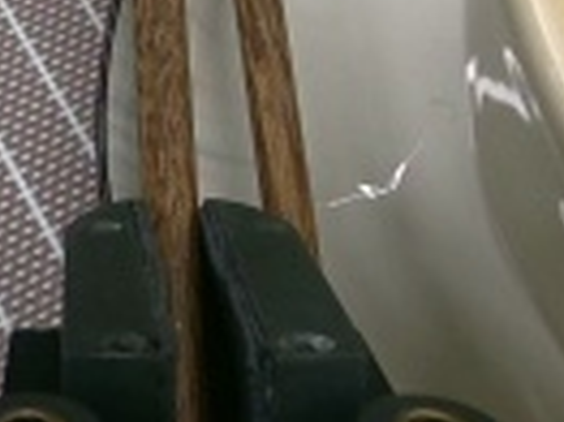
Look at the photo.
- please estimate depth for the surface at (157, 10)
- 0.099 meters
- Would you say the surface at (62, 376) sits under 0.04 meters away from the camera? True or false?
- false
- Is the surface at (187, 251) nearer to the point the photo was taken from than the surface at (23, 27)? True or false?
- true
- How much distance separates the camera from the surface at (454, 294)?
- 0.139 meters
